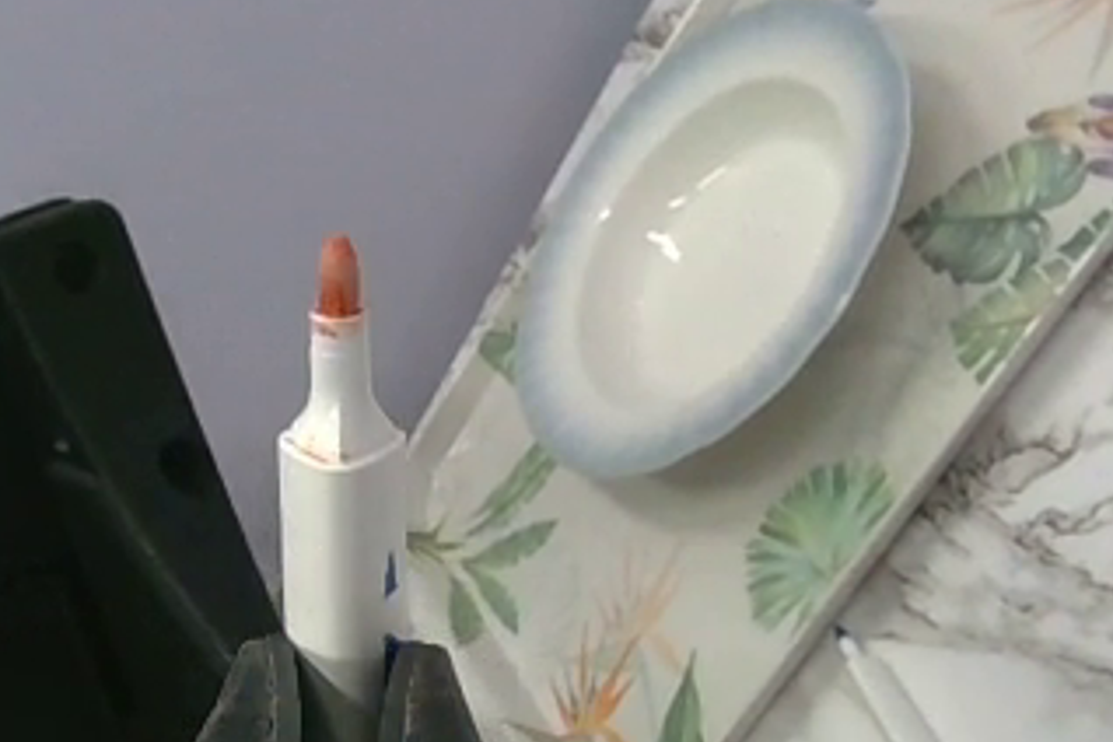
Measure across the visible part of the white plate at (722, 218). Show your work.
Real span ≈ 20.4 cm
Edges: (552, 449), (873, 21)
Span in pixels = √((873 − 552)² + (449 − 21)²) = 535 px
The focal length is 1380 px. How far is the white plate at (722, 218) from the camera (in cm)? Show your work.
Depth = focal length × real span ÷ span in pixels = 1380 × 20.4 ÷ 535 = 52.6 cm
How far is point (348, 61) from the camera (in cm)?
73.0
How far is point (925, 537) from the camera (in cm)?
45.7
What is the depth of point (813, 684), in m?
0.472
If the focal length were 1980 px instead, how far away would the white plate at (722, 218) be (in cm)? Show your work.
Depth = focal length × real span ÷ span in pixels = 1980 × 20.4 ÷ 535 = 75.5 cm
